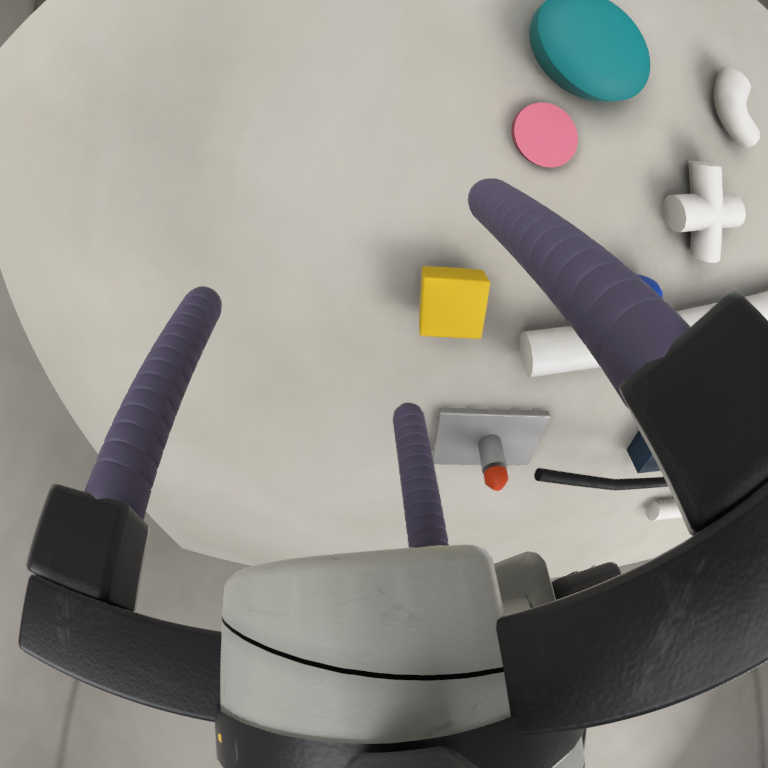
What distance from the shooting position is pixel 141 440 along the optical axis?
67mm

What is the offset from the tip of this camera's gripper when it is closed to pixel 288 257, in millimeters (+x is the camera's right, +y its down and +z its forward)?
(-73, -77, 128)

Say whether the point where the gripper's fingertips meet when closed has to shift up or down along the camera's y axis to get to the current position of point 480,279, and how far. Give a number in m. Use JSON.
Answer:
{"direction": "up", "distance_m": 0.045}

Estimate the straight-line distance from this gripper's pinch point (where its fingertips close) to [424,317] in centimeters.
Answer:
12.1

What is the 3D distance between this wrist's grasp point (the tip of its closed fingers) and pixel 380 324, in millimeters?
166

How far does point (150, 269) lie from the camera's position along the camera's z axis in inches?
10.68

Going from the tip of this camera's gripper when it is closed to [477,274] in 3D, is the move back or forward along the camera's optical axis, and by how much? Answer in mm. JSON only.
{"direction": "forward", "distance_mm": 101}

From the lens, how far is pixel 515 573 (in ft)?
0.17

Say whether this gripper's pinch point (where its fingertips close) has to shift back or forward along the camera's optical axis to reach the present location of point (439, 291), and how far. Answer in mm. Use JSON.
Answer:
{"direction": "forward", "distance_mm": 98}

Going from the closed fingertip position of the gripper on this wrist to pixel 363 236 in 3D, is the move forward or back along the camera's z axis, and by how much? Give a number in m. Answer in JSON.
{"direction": "forward", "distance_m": 0.114}

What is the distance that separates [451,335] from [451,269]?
52 millimetres

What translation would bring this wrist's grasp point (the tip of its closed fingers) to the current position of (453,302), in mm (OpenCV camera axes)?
(60, -30, 103)

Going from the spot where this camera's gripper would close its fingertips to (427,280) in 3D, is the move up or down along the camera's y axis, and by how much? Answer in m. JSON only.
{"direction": "up", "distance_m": 0.043}

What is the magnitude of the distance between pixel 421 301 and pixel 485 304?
0.05 metres

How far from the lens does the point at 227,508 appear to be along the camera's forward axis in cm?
56.3

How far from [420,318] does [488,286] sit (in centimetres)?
5.7

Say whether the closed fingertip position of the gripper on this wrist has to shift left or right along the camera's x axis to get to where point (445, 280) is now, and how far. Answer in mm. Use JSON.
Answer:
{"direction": "right", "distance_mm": 52}

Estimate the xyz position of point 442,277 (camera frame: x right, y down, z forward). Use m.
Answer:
(0.042, -0.076, 0.231)

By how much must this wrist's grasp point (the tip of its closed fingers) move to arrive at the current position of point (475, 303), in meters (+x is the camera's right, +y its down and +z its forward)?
(0.076, -0.029, 0.102)

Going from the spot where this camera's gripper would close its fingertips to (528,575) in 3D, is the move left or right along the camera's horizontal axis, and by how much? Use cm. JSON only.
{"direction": "right", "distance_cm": 3.5}
